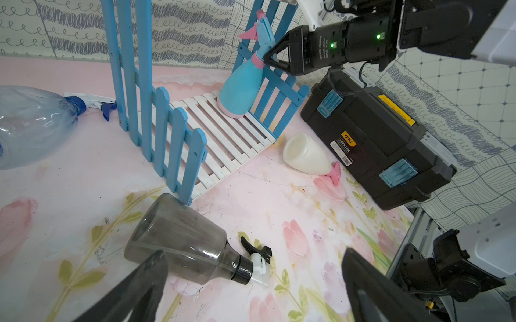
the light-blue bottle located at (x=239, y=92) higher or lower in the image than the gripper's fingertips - higher
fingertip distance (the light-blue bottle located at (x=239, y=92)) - 37.5cm
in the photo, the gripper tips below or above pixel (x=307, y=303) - above
